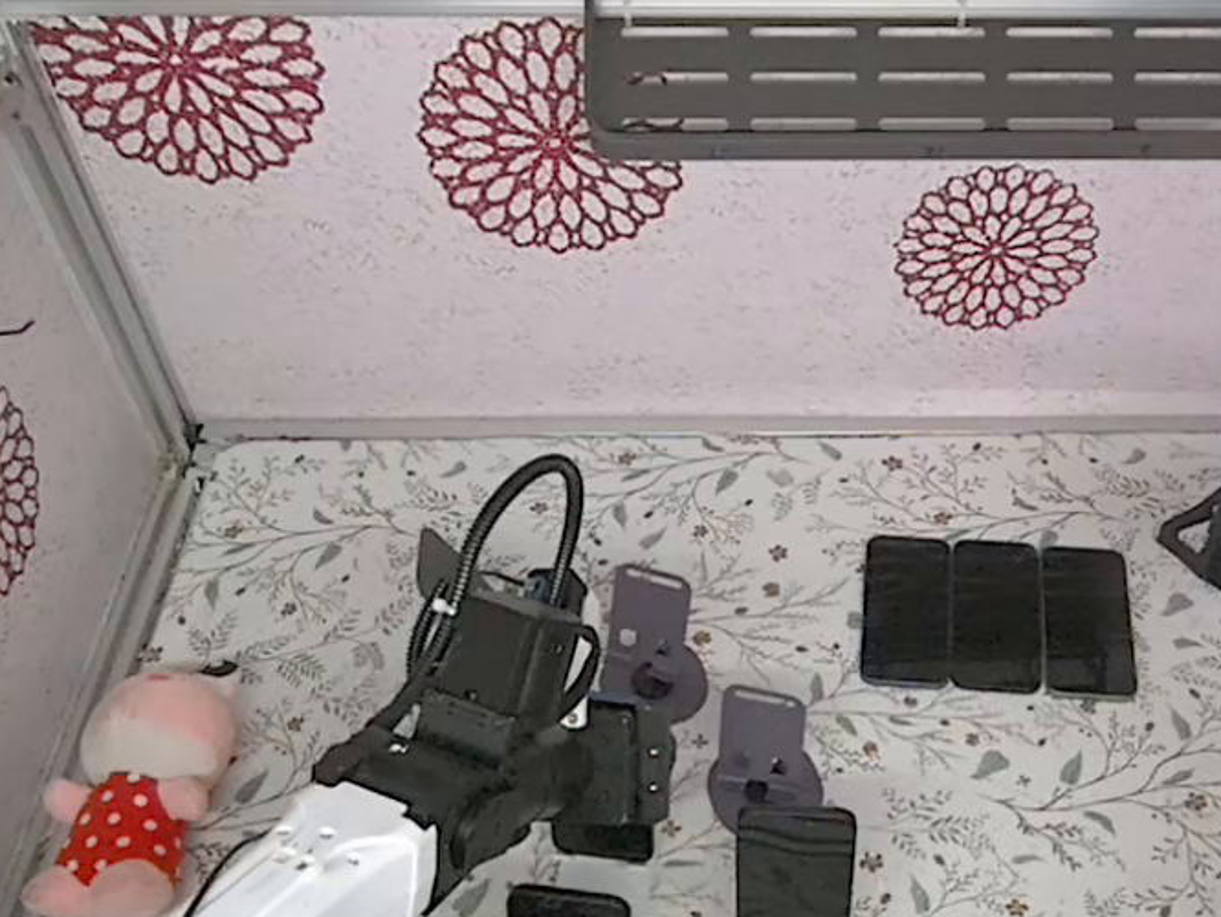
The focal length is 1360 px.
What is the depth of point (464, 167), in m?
1.08
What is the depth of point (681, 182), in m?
1.10
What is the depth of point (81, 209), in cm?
106.8
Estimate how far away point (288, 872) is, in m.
0.55
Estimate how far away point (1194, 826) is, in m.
0.99
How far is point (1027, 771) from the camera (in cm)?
102.1
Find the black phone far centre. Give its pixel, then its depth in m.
(910, 587), 1.130 m
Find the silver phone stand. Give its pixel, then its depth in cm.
(631, 881), 94.7 cm
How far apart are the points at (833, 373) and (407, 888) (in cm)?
76.0
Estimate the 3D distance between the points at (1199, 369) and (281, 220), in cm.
81.6
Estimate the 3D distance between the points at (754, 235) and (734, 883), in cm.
55.7
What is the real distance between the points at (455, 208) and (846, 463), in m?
0.40
